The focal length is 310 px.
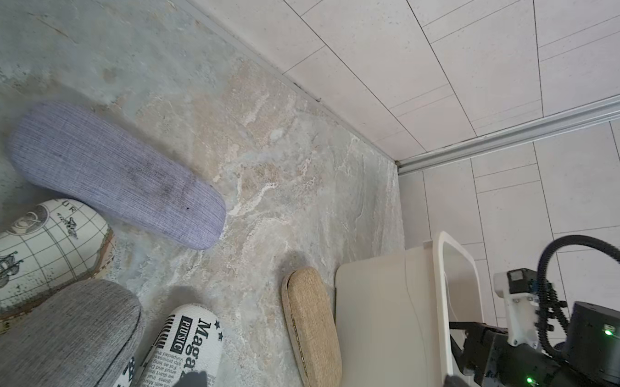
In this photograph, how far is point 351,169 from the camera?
586 mm

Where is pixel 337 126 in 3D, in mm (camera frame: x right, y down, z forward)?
(53, -114, 574)

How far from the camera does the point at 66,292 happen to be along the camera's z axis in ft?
0.607

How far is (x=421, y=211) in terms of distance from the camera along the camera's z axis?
777mm

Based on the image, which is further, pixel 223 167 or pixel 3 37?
pixel 223 167

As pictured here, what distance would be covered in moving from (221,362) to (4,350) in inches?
7.02

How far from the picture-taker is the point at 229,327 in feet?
1.043

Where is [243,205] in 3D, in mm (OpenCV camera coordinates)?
(-76, 14, 366)

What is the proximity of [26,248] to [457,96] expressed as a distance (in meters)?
0.620

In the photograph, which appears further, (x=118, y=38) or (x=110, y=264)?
(x=118, y=38)

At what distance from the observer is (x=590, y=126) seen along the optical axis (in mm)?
598

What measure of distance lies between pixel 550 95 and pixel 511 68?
0.476 ft

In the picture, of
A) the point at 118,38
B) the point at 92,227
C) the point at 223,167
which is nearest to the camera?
the point at 92,227

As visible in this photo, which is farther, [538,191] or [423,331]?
[538,191]

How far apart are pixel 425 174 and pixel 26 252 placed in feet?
2.538

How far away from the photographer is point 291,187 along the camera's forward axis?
1.439ft

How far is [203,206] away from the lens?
0.284m

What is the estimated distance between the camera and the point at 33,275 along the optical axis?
18.7 centimetres

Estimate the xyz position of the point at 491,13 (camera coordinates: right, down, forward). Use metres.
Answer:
(0.245, -0.227, 0.407)

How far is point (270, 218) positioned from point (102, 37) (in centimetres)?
23.2

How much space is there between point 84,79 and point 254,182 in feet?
0.594

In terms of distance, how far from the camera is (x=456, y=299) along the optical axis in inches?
21.94

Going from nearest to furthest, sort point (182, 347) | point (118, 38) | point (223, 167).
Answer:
point (182, 347) → point (118, 38) → point (223, 167)
